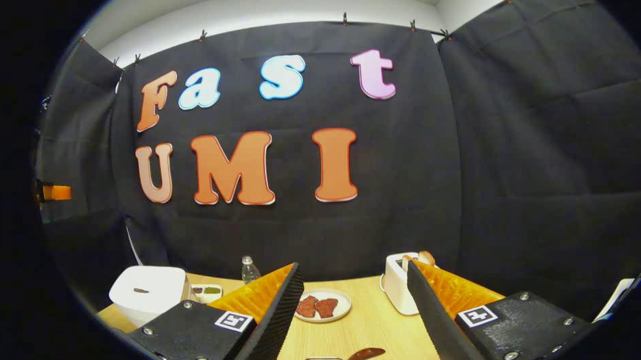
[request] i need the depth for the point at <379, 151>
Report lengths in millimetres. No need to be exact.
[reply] 779mm.
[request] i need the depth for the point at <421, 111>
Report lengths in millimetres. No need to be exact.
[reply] 764mm.
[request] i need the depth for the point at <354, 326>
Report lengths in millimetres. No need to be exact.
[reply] 461mm.
